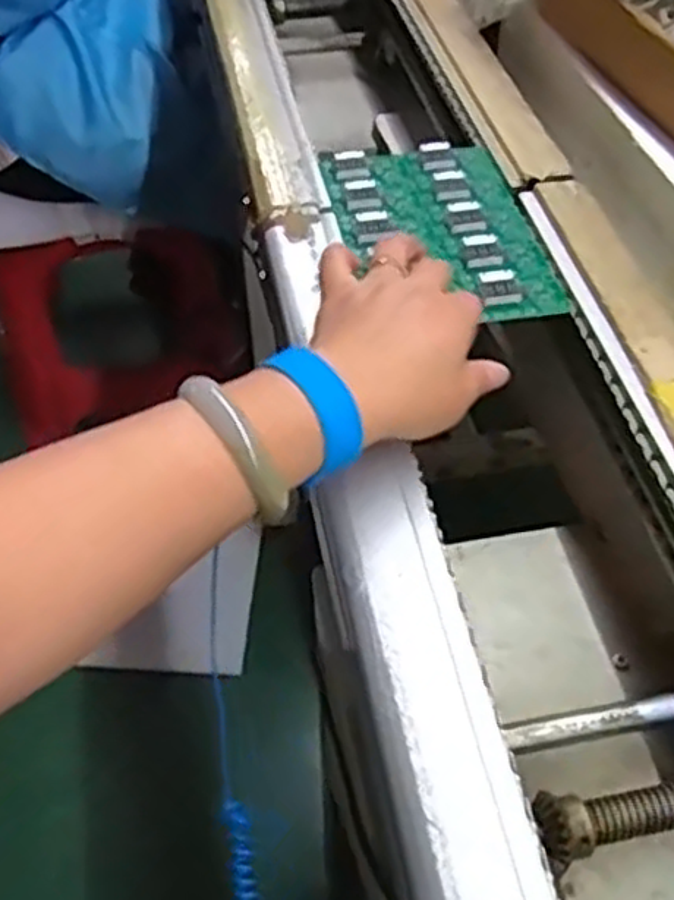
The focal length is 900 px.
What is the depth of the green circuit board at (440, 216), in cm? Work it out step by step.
Edges: (318, 156), (570, 311)
Real span ≈ 19.9 cm
Span in pixels = √((570 - 318)² + (311 - 156)²) = 296 px
Distance from the camera = focal length · real span / span in pixels = 900 · 19.9 / 296 = 60.5 cm
